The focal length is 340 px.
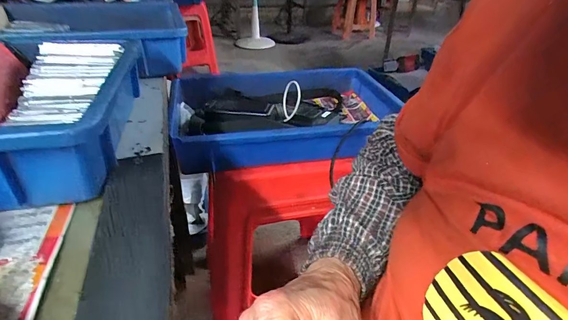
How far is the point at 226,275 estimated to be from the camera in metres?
0.641

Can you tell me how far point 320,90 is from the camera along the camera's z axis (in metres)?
0.810

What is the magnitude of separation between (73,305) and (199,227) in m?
0.933

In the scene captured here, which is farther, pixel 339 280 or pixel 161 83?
pixel 161 83

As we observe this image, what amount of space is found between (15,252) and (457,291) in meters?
0.286

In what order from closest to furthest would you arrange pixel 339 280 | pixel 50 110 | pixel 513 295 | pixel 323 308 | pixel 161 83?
pixel 513 295 → pixel 323 308 → pixel 339 280 → pixel 50 110 → pixel 161 83

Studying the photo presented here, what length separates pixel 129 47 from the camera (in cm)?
46.5

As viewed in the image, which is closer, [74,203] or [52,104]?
[74,203]

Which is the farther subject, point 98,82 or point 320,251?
point 98,82

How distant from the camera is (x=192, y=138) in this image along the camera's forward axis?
0.522 metres

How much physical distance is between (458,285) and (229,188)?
0.438 meters

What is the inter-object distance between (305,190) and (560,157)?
47.2 cm

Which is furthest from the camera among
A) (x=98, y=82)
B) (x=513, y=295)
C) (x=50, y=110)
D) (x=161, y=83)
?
(x=161, y=83)

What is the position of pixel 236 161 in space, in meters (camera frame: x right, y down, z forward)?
(-0.080, 0.003, 0.574)

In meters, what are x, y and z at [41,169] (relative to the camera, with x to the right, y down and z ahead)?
(-0.183, 0.007, 0.257)

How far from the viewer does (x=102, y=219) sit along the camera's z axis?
0.258 metres

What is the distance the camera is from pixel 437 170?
20.3 cm

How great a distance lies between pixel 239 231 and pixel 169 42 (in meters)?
0.340

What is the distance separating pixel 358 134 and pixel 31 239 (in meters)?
0.459

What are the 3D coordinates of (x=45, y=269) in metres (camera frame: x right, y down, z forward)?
(-0.158, 0.073, 0.226)

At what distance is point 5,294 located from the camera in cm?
21.1

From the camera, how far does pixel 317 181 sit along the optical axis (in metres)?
0.608

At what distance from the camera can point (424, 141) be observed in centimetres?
26.8
